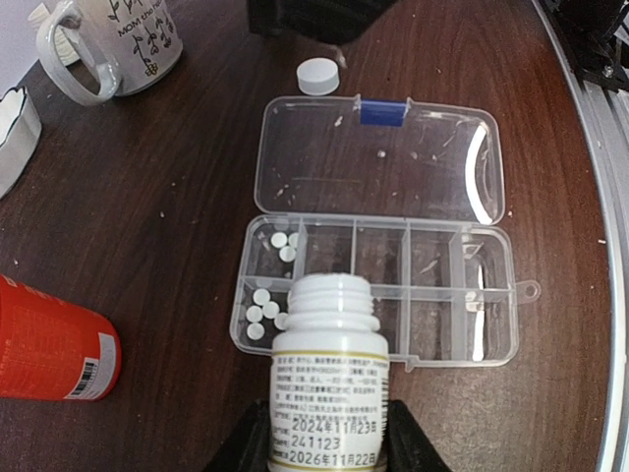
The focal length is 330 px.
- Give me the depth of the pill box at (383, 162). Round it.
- ~18 cm
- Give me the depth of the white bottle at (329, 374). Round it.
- ~7 cm
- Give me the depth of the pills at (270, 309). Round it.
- ~15 cm
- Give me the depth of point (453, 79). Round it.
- ~21 cm
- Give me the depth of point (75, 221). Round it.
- ~19 cm
